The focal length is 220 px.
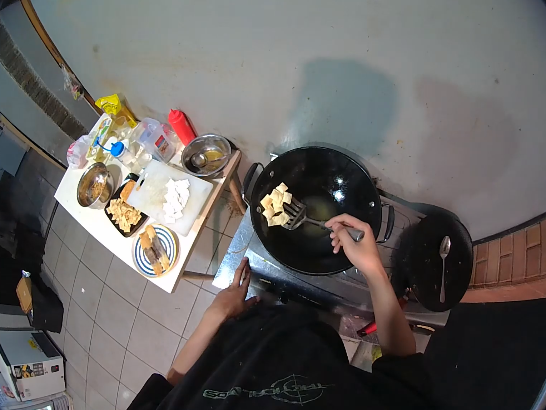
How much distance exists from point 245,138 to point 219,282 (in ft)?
1.62

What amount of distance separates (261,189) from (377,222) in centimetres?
29.5

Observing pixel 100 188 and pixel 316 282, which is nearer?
pixel 316 282

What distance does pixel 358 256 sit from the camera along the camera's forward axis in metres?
0.35

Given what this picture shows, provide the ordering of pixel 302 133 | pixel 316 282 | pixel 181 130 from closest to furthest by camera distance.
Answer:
pixel 316 282 → pixel 302 133 → pixel 181 130

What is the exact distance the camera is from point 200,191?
26.81 inches

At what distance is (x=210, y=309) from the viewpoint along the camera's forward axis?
40.7 centimetres

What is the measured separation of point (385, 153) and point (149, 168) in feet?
2.57

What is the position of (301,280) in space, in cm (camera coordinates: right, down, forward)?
(7.3, 19.6, 54.5)

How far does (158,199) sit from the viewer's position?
0.68m

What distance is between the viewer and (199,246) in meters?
1.47

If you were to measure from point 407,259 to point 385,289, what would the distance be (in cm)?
27.4

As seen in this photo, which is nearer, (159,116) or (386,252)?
(386,252)

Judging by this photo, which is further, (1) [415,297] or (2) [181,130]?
(2) [181,130]

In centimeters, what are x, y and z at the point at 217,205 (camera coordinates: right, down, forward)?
(-39.2, 0.6, 153.3)

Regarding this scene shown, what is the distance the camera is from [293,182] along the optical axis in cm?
58.1

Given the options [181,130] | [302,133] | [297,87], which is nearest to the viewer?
[297,87]

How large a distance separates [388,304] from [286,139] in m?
0.54

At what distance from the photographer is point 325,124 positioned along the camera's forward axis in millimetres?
532

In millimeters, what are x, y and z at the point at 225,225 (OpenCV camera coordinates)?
(-326, 138, 1492)

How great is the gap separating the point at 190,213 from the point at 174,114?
14.32 inches

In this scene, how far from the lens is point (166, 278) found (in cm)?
67.3

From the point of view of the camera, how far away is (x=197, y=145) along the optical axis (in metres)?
0.79
